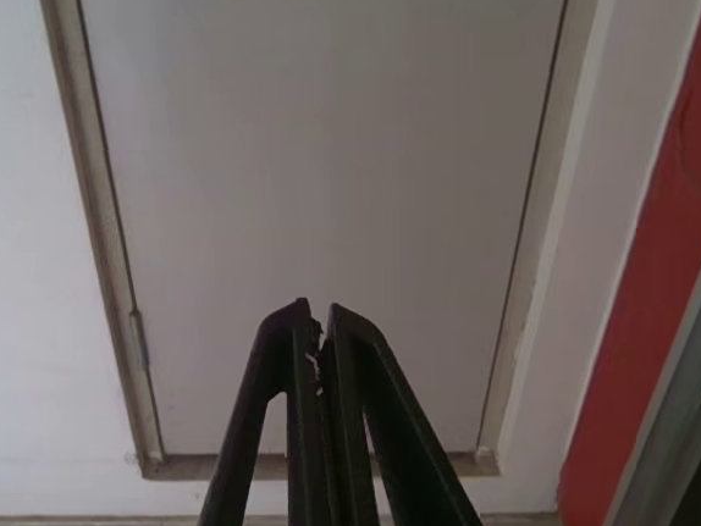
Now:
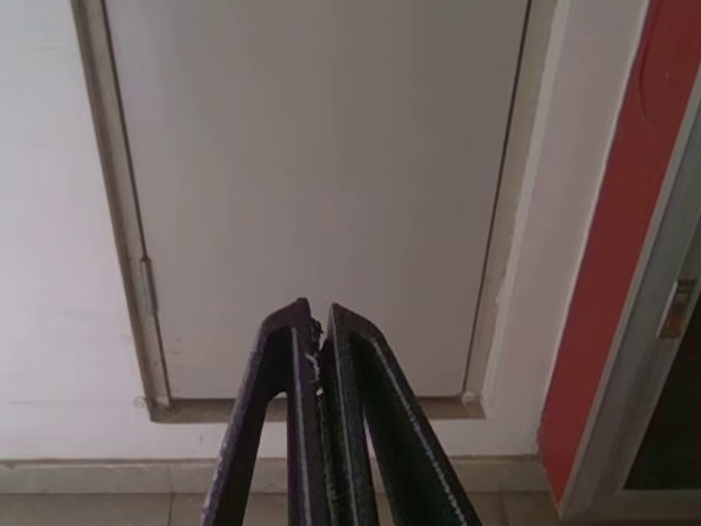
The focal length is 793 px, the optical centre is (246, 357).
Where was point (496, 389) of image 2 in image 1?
[512, 445]
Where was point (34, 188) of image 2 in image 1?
[13, 240]
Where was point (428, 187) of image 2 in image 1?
[442, 238]
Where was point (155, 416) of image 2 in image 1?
[147, 473]
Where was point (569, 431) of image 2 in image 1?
[595, 498]
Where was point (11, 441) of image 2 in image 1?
out of view
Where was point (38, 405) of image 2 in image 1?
[22, 462]
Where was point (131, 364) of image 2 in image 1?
[121, 421]
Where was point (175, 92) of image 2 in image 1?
[166, 137]
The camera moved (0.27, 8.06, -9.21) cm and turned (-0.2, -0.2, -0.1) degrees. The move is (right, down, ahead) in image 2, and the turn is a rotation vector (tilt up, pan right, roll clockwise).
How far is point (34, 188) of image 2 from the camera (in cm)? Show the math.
Same point in image 1: (13, 240)
Lens distortion: small
Without the rotation = (13, 240) rotated by (0.2, 0.2, 0.1) degrees = (16, 237)
Parallax in y = 237 − 188 = 49 px
Pixels from centre = 237 − 357 = -120 px
Depth = (focal length × move down − pixels from centre × move ahead) / parallax = (793 × 8.06 − (-120) × (-9.21)) / 49 = (6391.58 − 1105.2) / 49 = 5286.38 / 49 = 107.9 cm
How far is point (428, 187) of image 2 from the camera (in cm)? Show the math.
Same point in image 1: (442, 238)
Lens distortion: small
Without the rotation = (442, 238) rotated by (0.2, 0.2, 0.1) degrees = (445, 235)
Parallax in y = 235 − 187 = 48 px
Pixels from centre = 235 − 357 = -122 px
Depth = (focal length × move down − pixels from centre × move ahead) / parallax = (793 × 8.06 − (-122) × (-9.21)) / 48 = (6391.58 − 1123.62) / 48 = 5267.96 / 48 = 109.7 cm
